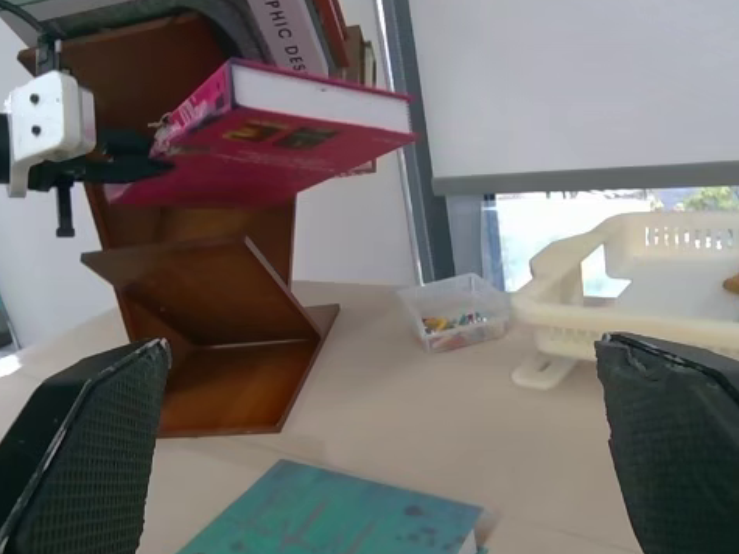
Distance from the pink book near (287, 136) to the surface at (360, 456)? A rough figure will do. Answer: approximately 25 centimetres
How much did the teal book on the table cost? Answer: I can't tell its price from the photo.
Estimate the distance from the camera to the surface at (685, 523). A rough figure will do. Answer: approximately 8 centimetres
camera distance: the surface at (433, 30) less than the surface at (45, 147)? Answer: no
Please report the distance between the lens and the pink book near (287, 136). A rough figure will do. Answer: approximately 40 centimetres
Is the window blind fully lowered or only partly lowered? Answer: Only partly lowered.
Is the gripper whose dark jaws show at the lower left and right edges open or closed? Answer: It is open, with its jaws spread wide apart.
